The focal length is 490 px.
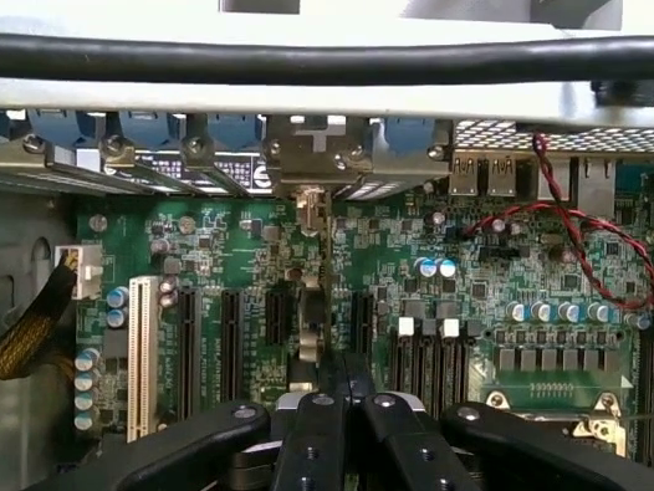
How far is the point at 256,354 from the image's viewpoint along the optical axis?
0.234m

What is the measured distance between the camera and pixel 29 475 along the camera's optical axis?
203 mm

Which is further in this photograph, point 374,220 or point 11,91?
point 374,220

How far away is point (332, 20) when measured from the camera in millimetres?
81

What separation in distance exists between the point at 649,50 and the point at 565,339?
196mm

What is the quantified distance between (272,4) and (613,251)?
0.207 metres

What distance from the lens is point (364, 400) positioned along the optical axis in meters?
0.123

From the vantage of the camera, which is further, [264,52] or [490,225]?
[490,225]

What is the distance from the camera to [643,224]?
24.6 centimetres

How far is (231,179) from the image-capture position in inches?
6.39

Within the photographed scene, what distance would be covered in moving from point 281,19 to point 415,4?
19.9 cm

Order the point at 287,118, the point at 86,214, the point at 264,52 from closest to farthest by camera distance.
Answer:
the point at 264,52, the point at 287,118, the point at 86,214

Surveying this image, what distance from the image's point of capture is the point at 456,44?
0.257 ft

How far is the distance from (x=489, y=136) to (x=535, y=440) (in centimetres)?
11.0

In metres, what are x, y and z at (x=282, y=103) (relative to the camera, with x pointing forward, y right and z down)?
(0.081, -0.007, -0.024)

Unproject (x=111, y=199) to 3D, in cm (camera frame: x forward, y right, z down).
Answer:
(22.8, -10.3, -2.2)

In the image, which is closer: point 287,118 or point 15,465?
point 287,118

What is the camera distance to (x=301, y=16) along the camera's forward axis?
0.265ft

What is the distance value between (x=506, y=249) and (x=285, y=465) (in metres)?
0.176

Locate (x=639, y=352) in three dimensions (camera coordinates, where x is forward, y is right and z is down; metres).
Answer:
(0.247, 0.154, 0.053)

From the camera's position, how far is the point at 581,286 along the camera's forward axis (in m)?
0.244

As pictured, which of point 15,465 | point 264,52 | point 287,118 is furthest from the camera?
point 15,465

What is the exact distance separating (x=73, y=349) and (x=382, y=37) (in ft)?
0.706
